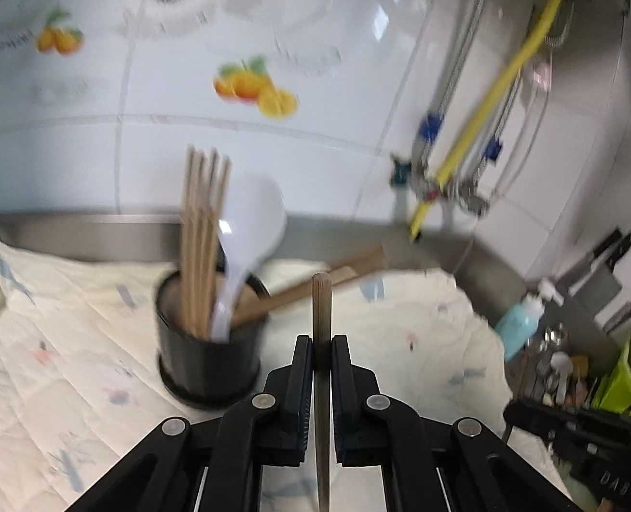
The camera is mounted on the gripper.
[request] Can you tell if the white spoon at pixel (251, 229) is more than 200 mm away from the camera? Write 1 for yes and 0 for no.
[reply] 1
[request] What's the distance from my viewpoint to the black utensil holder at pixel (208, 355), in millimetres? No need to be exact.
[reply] The distance between the camera and the black utensil holder at pixel (208, 355) comes out to 212 mm.
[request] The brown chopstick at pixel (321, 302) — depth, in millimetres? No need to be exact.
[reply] The distance between the camera and the brown chopstick at pixel (321, 302) comes out to 129 mm.
